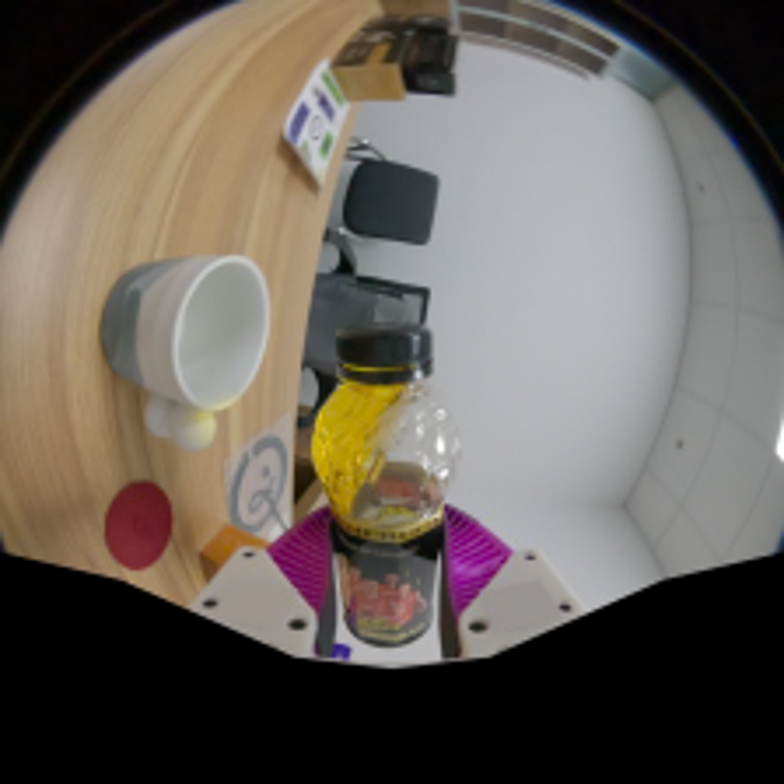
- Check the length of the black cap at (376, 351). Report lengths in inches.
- approximately 1.3 in
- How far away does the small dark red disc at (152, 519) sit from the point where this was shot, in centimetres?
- approximately 18.3 cm
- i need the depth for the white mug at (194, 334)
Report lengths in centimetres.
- approximately 18.5 cm
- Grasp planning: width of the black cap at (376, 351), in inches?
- approximately 0.7 in
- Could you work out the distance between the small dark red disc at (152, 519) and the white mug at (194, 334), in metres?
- approximately 0.169 m
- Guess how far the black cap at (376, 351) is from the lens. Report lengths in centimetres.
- approximately 9.6 cm
